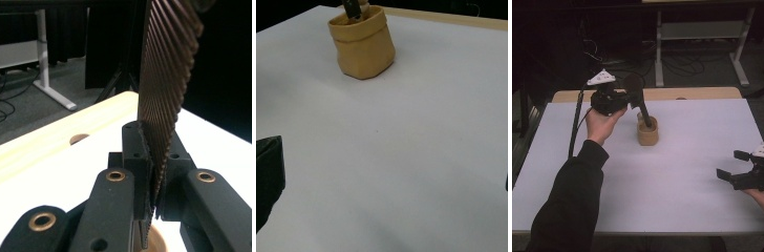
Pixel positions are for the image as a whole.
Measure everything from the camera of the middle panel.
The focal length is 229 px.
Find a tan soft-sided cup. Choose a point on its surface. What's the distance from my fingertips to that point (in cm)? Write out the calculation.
Where the fingertips would meet: pixel (390, 139), depth ≈ 11.2 cm
Tan soft-sided cup: pixel (362, 44), depth ≈ 28.9 cm
Ahead = object depth − fingertip depth = 28.9 − 11.2 = 17.7 cm
Right of the fingertips ≈ -2.1 cm
Down from the fingertips ≈ -11.0 cm
Total distance = √(ahead² + right² + down²) = √(17.7² + (-2.1)² + (-11.0)²) = 20.9 cm
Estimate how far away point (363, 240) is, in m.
0.16
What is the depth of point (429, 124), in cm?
23.6
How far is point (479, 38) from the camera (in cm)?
35.5
